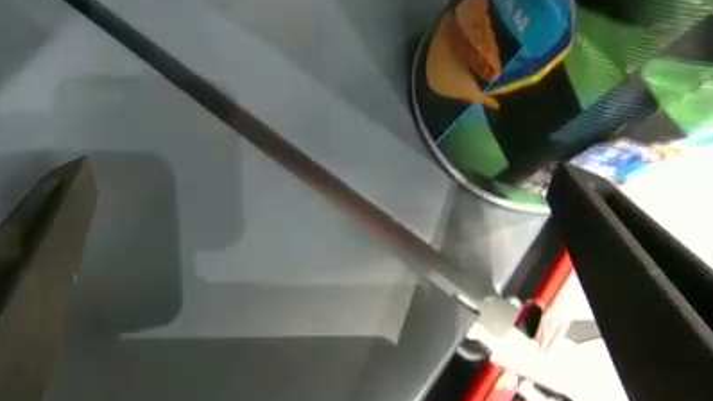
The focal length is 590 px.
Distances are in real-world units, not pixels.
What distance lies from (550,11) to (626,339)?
0.058m

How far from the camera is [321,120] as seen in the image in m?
0.159

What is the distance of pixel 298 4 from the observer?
0.551 feet

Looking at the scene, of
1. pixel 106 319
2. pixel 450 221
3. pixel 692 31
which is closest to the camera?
pixel 692 31

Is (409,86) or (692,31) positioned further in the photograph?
(409,86)

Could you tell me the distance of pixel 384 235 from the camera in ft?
0.504

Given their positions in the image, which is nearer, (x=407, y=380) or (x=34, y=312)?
(x=34, y=312)

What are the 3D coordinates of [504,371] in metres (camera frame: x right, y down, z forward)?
(0.036, 0.043, 0.152)

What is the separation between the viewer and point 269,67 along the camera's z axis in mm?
161

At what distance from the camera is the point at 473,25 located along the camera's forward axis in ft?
0.411

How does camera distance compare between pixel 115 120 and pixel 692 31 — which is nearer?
pixel 692 31

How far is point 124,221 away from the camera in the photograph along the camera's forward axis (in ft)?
0.468

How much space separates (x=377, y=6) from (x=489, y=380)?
10.6cm

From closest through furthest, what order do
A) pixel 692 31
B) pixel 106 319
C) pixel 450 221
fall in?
pixel 692 31 → pixel 106 319 → pixel 450 221

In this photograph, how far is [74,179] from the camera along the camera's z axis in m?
0.110

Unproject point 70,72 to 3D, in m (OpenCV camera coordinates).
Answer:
(-0.077, -0.034, 0.151)

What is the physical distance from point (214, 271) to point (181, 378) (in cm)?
2.7

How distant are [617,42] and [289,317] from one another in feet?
0.297

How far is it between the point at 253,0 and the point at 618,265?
0.115m

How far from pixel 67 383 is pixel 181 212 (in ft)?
0.160

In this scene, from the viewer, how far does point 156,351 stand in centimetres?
13.6

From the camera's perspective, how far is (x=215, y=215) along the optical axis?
0.147 meters

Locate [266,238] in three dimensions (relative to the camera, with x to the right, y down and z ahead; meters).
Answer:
(-0.023, 0.010, 0.148)
